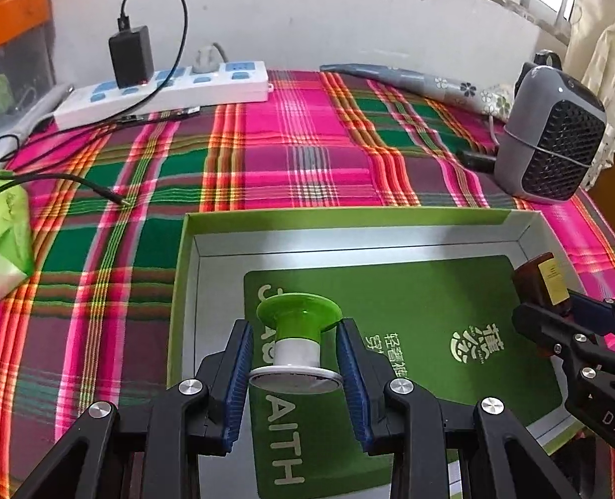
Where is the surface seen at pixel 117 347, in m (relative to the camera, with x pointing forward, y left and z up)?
(0.128, 0.096, -0.050)

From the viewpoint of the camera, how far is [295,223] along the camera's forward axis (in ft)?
0.511

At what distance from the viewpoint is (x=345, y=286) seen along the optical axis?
0.539ft

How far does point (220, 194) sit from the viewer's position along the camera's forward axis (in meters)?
0.200

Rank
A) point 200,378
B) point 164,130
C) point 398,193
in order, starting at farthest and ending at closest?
point 164,130 → point 398,193 → point 200,378

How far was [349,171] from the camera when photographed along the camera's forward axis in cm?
22.6

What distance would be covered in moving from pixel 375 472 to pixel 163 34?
599 mm

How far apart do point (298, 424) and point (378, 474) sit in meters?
0.044

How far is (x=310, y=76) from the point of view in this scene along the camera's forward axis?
35.8cm

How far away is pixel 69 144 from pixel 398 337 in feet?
1.124

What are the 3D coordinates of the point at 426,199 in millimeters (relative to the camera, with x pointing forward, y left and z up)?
(224, -93, 39)

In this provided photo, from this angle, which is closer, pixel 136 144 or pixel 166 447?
pixel 166 447

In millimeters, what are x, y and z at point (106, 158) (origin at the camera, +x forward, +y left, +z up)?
(220, 176, 81)

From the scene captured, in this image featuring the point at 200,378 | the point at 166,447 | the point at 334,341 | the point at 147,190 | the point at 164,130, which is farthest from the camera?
the point at 164,130

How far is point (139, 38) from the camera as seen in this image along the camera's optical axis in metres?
0.223

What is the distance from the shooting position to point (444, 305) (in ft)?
0.536

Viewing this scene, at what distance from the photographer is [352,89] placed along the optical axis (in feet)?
1.141

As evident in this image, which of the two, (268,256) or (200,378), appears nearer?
(200,378)

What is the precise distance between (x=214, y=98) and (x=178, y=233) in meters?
0.181

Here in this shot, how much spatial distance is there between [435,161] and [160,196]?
0.737ft

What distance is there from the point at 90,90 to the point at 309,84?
0.893 feet

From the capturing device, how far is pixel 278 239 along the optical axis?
0.163 metres

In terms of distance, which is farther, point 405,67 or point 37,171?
point 405,67
